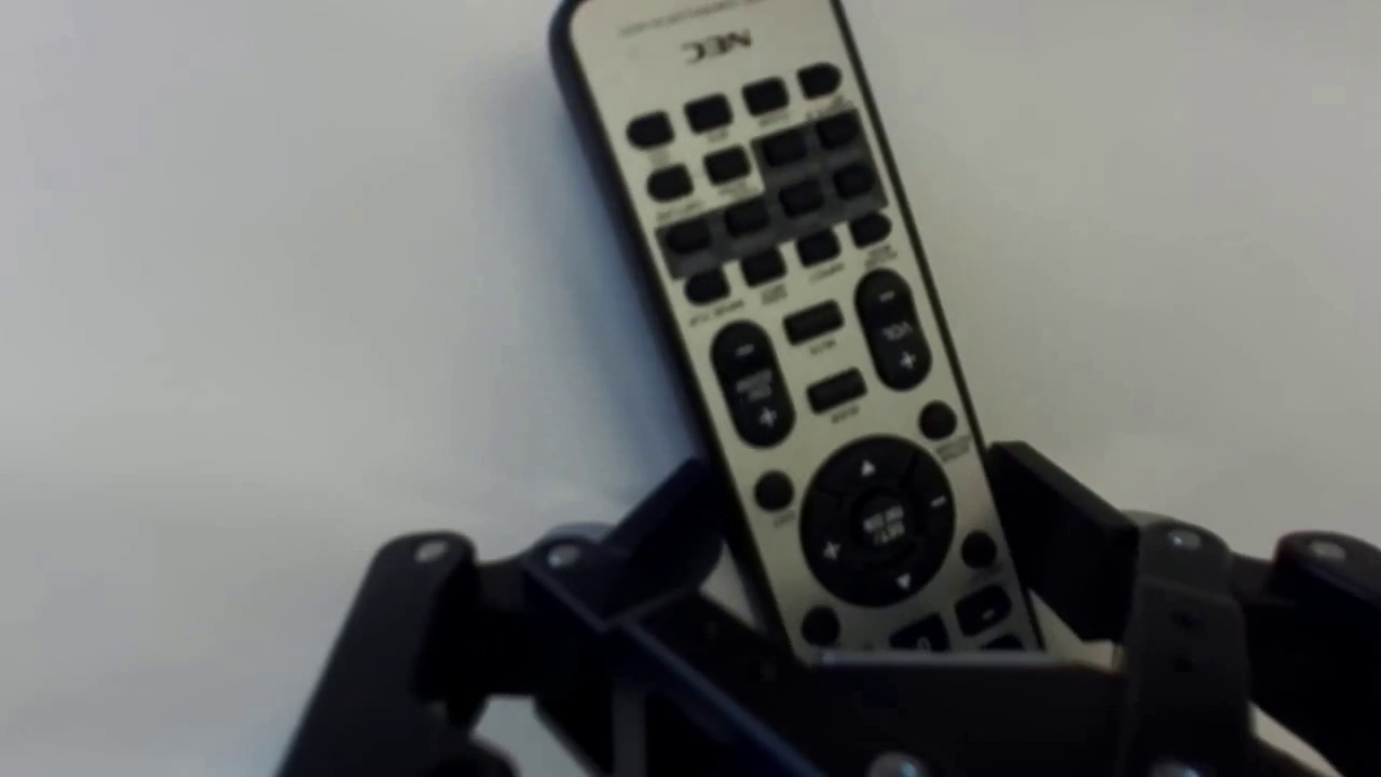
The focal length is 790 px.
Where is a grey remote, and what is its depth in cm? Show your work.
Pixel: (712, 84)
Endpoints: (678, 364), (931, 280)
Apparent size = sqrt((931 - 678)^2 + (364 - 280)^2) = 267 px
True size: about 4.8 cm
Distance = focal length * true size / apparent size = 790 * 4.8 / 267 = 14.2 cm
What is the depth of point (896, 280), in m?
0.14
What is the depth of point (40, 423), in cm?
14.5
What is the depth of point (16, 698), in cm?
14.8
